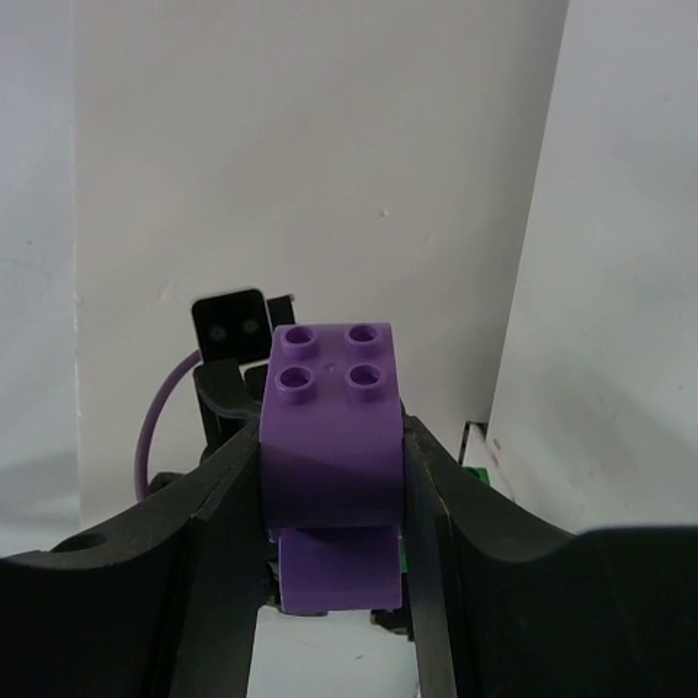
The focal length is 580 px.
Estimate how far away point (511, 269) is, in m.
0.763
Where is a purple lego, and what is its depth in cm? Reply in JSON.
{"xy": [330, 415], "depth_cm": 12.5}
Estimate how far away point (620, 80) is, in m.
0.477
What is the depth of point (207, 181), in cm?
69.6
